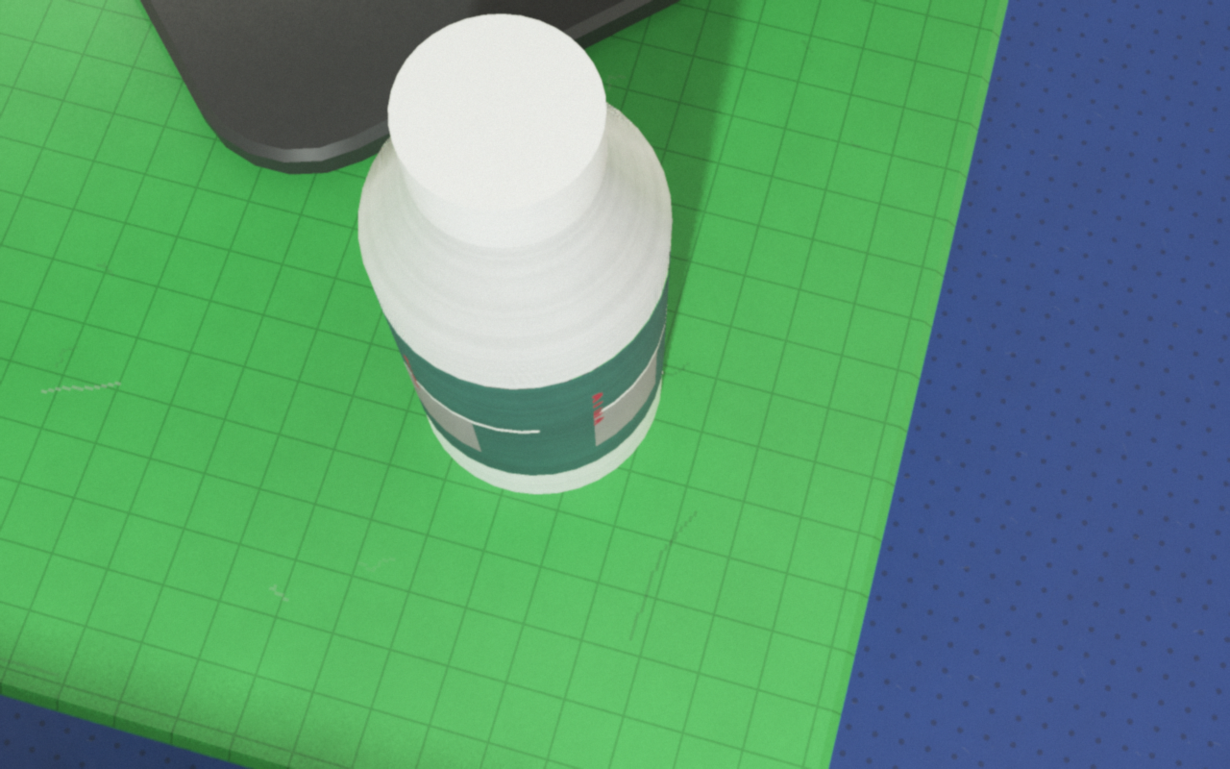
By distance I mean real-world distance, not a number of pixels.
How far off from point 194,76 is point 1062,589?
80.6 cm

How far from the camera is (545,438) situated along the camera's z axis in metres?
0.285

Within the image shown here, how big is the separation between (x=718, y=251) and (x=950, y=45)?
7.2 cm

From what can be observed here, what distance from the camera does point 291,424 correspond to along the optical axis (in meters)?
0.328

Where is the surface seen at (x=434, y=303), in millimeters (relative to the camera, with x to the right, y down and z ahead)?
(-27, -12, 240)

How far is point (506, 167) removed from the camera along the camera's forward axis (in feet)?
0.710

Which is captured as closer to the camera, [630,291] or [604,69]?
[630,291]

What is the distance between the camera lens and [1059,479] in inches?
41.25

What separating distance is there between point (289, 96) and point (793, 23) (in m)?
0.112

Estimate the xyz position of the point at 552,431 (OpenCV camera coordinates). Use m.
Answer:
(-0.011, 0.008, 0.281)

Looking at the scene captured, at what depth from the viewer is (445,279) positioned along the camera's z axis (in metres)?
0.236

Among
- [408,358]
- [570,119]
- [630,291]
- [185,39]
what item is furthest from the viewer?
[185,39]

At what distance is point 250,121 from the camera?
0.338 meters

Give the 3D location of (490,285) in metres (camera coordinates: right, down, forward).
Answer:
(-0.018, -0.014, 0.234)

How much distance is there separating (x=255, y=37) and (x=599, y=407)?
0.128 metres

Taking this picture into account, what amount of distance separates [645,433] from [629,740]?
0.061 meters

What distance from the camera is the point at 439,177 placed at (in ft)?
0.709

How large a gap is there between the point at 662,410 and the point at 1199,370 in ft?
2.739

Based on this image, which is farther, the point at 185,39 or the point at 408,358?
the point at 185,39

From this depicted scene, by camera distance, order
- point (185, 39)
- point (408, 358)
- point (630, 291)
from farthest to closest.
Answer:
point (185, 39) → point (408, 358) → point (630, 291)

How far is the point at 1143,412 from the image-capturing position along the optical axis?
1061mm

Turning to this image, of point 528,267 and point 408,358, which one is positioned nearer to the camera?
point 528,267

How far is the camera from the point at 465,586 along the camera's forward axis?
317 millimetres
